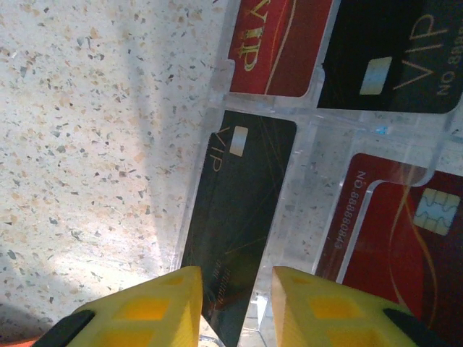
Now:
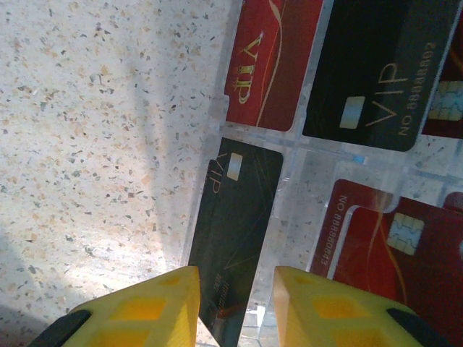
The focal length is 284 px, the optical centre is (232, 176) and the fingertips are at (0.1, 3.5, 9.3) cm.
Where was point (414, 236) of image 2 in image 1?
[447, 214]
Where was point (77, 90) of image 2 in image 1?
[63, 55]
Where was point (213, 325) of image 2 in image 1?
[211, 315]
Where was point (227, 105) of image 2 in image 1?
[231, 74]
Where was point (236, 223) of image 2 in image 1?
[239, 203]
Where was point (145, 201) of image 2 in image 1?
[137, 181]
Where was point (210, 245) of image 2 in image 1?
[209, 229]
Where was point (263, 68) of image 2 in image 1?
[273, 30]
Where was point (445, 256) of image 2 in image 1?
out of view
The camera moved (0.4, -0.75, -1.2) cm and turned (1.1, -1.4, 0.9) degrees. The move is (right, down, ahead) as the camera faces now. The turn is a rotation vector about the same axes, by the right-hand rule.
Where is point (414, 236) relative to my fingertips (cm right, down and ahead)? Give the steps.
In image 1: (447, 214)
Lens distortion: small
Corrected for the turn = (447, 214) rotated by (-1.1, 1.4, -0.9) degrees = (459, 217)
Parallax in x = 459 - 414 = 45 px
Pixels from centre = 459 - 232 = 227 px
Depth = (focal length × move right - pixels from centre × move ahead) / parallax = (284 × 0.4 - 227 × (-1.2)) / 45 = (113.6 - (-272.4)) / 45 = 386 / 45 = 8.6 cm
Right of the camera = (x - centre x) × depth / focal length = (414 - 232) × 8.6 / 284 = 5.5 cm
Down from the camera = (y - centre y) × depth / focal length = (236 - 176) × 8.6 / 284 = 1.8 cm
Offset = (right, down, depth) - fingertips = (5.5, 1.8, 8.6) - (0.1, 3.5, 9.3) = (5.4, -1.7, -0.7) cm
Is that point where the fingertips would close? no
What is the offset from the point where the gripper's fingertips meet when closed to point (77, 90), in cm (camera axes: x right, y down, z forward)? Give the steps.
In image 1: (63, 55)
Lens distortion: small
Corrected for the turn = (63, 55) rotated by (-1.1, 1.4, -0.9) degrees = (72, 66)
Parallax in y = 66 - 90 = -24 px
Pixels from centre = 66 - 176 = -110 px
Depth = (focal length × move down - pixels from centre × move ahead) / parallax = (284 × (-0.75) - (-110) × (-1.2)) / (-24) = (-213 - 132) / (-24) = -345 / (-24) = 14.4 cm
Right of the camera = (x - centre x) × depth / focal length = (77 - 232) × 14.4 / 284 = -7.9 cm
Down from the camera = (y - centre y) × depth / focal length = (90 - 176) × 14.4 / 284 = -4.4 cm
Offset = (right, down, depth) - fingertips = (-7.9, -4.4, 14.4) - (0.1, 3.5, 9.3) = (-8.0, -7.9, 5.1) cm
Is that point where the fingertips would close? no
